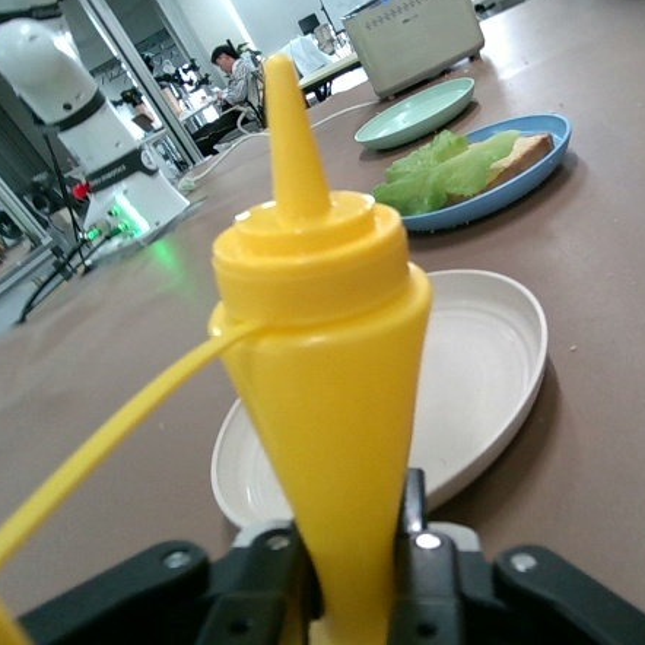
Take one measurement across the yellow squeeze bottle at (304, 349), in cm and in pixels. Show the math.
Real size ≈ 3.1 cm
Endpoints: (241, 341), (419, 364)
Size in pixels = √((419 − 241)² + (364 − 341)²) = 179 px
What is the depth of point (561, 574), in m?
0.105
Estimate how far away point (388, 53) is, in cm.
114.5
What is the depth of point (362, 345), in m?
0.093
